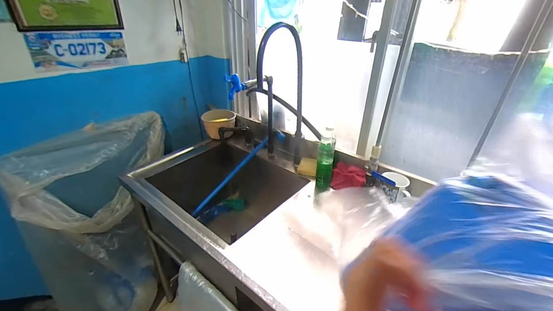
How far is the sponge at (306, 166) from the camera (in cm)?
109.9
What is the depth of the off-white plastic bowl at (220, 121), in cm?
135.0
